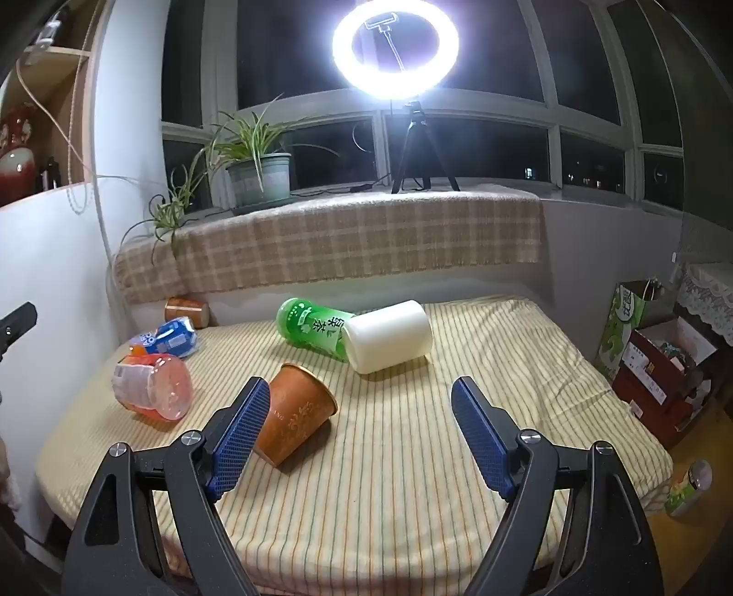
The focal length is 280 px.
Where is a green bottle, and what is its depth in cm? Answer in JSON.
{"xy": [306, 323], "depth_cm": 37.9}
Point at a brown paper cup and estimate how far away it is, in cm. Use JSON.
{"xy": [301, 402], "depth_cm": 23.4}
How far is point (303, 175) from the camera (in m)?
1.13
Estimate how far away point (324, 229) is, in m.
0.46
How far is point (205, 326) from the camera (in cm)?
51.2
